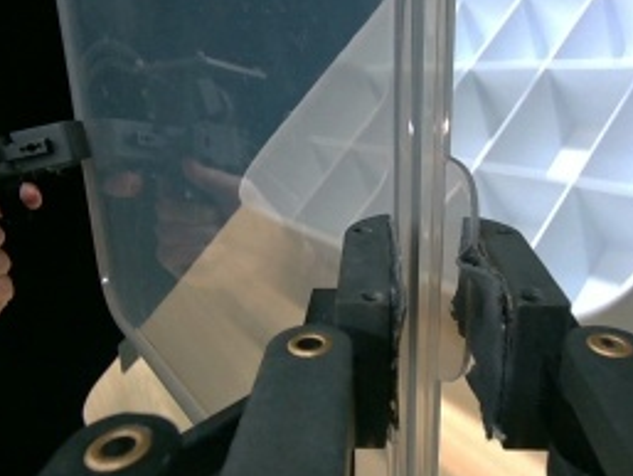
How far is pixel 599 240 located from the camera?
253 mm

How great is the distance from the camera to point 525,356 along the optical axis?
2.86 inches

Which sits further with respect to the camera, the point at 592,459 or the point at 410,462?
the point at 410,462

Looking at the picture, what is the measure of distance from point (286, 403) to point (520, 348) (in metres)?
0.034

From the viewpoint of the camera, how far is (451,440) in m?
0.268

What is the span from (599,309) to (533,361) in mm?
121

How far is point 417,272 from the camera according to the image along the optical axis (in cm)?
8.7

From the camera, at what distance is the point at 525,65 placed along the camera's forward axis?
12.40 inches

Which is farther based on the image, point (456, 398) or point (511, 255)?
point (456, 398)

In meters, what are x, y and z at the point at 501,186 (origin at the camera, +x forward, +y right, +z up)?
(0.284, 0.102, 0.028)

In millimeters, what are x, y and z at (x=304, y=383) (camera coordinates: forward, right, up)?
(64, -1, -17)

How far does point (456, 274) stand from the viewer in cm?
9.1

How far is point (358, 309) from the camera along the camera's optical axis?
7.5cm

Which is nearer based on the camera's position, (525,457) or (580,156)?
(525,457)

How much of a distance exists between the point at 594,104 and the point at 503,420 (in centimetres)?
27.8

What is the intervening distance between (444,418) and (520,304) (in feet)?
0.744

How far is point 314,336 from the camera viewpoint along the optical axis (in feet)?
0.240

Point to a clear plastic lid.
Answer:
(230, 119)
